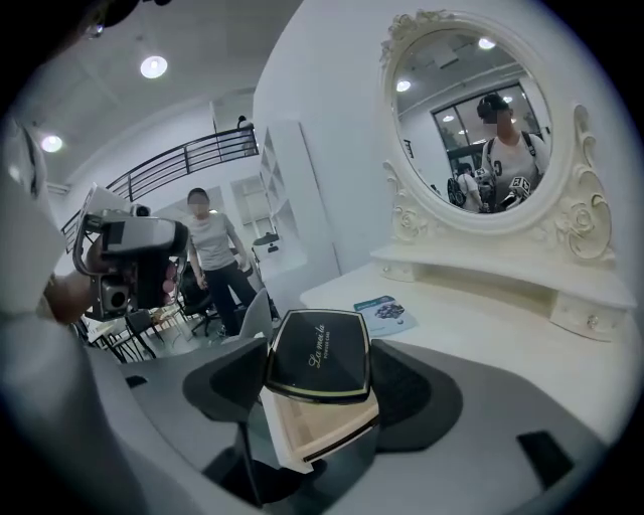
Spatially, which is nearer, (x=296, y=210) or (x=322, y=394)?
(x=322, y=394)

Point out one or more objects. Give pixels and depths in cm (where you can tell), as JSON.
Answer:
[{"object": "black makeup compact", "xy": [319, 362], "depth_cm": 9.5}, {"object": "person", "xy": [213, 263]}]

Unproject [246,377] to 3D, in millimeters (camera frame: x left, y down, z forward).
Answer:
(45, 70, 75)

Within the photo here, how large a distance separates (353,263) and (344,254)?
0.111 meters

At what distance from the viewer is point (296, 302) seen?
1173mm

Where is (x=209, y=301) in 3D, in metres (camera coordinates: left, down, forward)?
(1.654, 0.564, 1.967)

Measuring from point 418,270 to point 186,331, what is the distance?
3200 mm

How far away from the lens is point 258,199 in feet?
10.614

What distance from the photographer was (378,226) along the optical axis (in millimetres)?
708

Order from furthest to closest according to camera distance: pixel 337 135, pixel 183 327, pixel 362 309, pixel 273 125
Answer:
pixel 183 327 → pixel 273 125 → pixel 337 135 → pixel 362 309

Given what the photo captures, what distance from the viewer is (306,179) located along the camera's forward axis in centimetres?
106.1

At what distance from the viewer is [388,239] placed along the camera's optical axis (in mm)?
674

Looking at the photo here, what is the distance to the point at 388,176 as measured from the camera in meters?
0.488

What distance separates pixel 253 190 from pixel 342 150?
315.8cm

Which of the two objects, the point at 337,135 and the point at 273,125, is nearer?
the point at 337,135

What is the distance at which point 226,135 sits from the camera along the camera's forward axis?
2.448 m

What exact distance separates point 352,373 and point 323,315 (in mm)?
48

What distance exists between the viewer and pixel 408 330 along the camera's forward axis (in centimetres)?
28.0
